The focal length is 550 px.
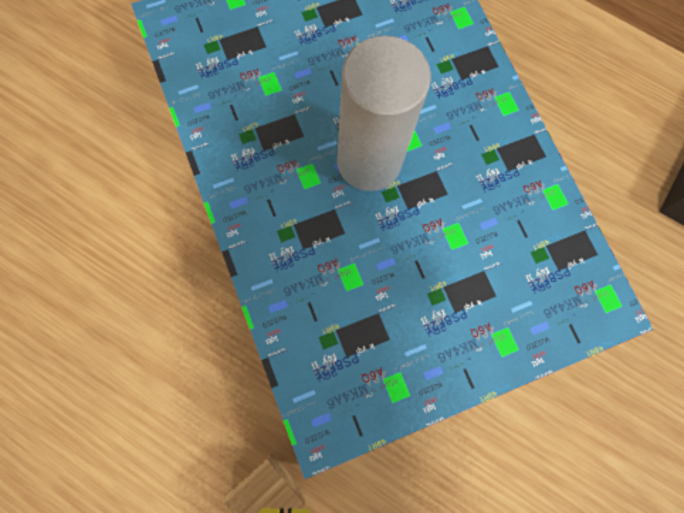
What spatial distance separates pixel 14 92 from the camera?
0.290 m

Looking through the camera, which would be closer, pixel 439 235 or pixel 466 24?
pixel 439 235

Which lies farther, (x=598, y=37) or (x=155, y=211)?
(x=598, y=37)

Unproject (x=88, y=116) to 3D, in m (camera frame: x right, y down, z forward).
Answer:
(-0.132, -0.073, 0.288)

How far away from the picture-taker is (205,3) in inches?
11.05

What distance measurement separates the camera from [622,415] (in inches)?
10.27

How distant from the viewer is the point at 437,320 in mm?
246

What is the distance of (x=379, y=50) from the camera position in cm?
19.2

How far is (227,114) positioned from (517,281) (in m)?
0.157

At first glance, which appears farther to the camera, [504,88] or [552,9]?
[552,9]

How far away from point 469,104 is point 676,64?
130 millimetres

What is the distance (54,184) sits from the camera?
279 mm

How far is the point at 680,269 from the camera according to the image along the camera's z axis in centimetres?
27.9

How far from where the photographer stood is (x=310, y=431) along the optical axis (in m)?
0.233

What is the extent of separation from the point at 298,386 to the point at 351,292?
0.153ft

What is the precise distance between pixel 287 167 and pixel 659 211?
190 millimetres

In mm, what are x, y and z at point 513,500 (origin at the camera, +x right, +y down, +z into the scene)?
(77, 110, 251)
